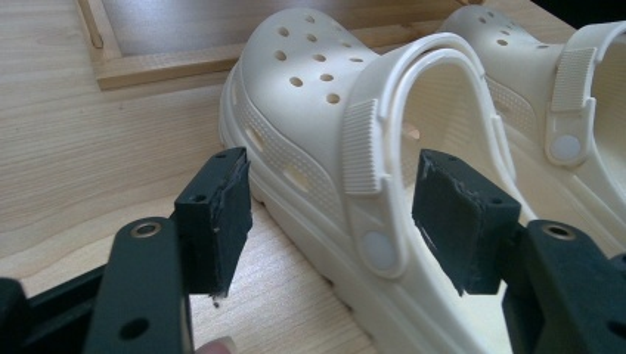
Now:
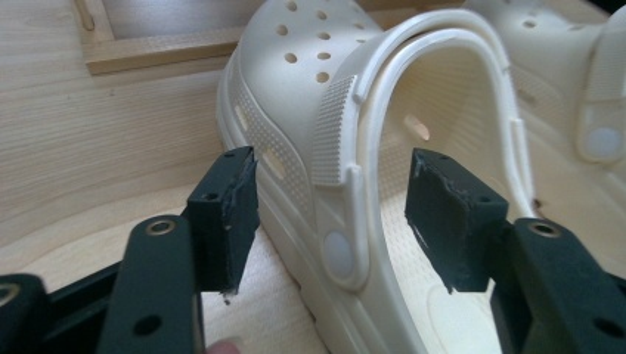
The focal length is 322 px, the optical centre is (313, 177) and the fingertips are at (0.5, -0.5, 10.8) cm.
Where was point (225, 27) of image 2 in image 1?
[224, 44]
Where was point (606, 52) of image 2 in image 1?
[567, 68]
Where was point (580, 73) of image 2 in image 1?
[547, 86]
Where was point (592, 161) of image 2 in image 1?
[559, 165]
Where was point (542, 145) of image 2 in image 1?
[517, 151]
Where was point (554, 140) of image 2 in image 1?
[526, 147]
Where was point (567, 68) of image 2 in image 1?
[535, 82]
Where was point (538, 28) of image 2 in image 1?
[509, 46]
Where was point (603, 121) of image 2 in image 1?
[566, 129]
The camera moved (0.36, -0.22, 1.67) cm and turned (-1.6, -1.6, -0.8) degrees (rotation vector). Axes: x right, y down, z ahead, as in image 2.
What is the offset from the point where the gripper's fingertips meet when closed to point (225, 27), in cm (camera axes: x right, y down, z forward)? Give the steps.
Match in image 1: (224, 44)
Lens distortion: small
Without the rotation = (224, 44) rotated by (1.6, 1.6, 0.8) degrees = (235, 33)
Parallax in x = 235 - 225 = 10 px
Pixels from centre = 235 - 313 = -78 px
Depth = (focal length * move right - pixels from centre * move ahead) / parallax = (322 * 0.36 - (-78) * 1.67) / 10 = (115.92 - (-130.26)) / 10 = 246.18 / 10 = 24.6 cm
Right of the camera: about -6.8 cm
Down from the camera: about -11.6 cm
Offset = (right, down, depth) - fingertips = (-6.8, -11.6, 24.6) - (0.5, -0.5, 10.8) = (-7.3, -11.1, 13.8) cm
Between the fingers? no
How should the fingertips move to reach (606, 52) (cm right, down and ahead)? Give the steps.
Match in image 1: (567, 68)
Lens distortion: small
Without the rotation = (567, 68) rotated by (1.6, 1.6, 0.8) degrees = (586, 59)
Parallax in x = 586 - 606 = -20 px
Pixels from centre = 586 - 313 = 273 px
Depth = (focal length * move right - pixels from centre * move ahead) / parallax = (322 * 0.36 - 273 * 1.67) / (-20) = (115.92 - 455.91) / (-20) = -339.99 / (-20) = 17.0 cm
Right of the camera: about 15.6 cm
Down from the camera: about -6.7 cm
Offset = (right, down, depth) - fingertips = (15.6, -6.7, 17.0) - (0.5, -0.5, 10.8) = (15.1, -6.2, 6.2) cm
Between the fingers? no
